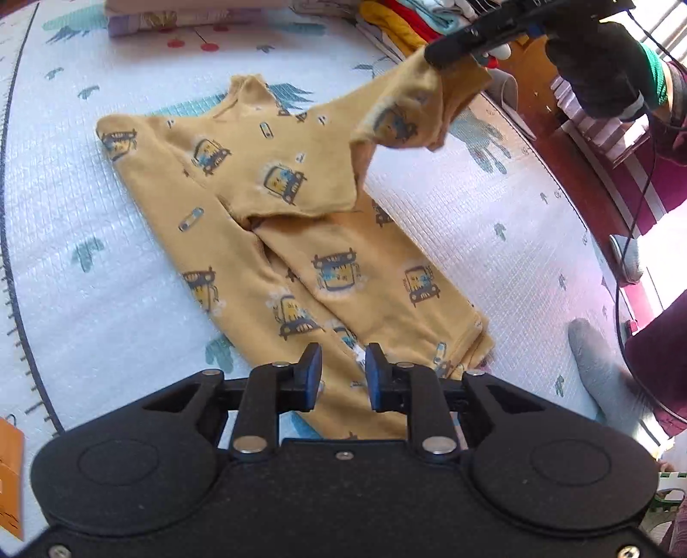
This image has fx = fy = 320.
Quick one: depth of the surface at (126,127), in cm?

Approximately 19 cm.

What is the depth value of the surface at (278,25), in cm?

35 cm or so.

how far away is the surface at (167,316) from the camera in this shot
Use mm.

I'd say 163 mm.

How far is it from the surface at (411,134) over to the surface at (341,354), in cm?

Just about 15 cm.

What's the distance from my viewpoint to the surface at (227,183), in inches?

Somewhere near 8 in.

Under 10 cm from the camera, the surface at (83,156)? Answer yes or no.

no

